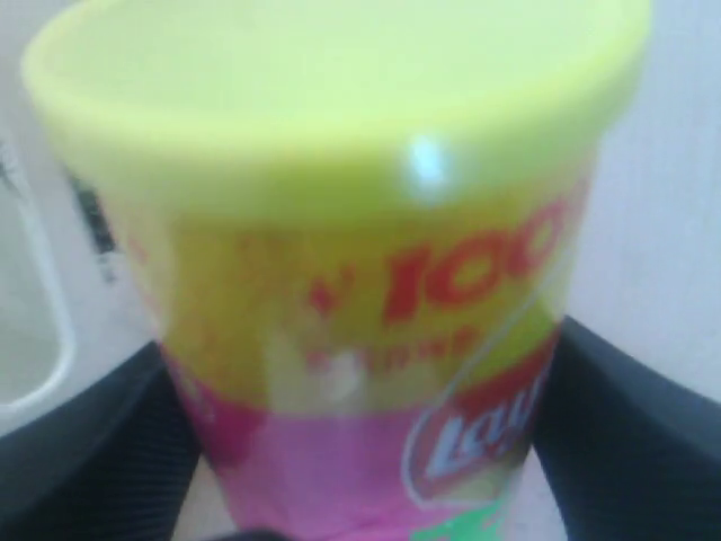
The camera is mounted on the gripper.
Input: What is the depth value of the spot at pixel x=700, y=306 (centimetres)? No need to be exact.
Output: 16
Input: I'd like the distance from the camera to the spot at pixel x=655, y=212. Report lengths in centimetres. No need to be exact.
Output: 16
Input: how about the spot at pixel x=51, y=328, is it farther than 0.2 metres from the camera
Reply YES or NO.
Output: NO
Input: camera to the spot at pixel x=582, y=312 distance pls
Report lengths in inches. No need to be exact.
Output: 7
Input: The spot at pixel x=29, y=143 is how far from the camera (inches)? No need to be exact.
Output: 5
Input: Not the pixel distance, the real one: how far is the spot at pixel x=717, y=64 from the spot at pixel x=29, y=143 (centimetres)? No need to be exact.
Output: 17
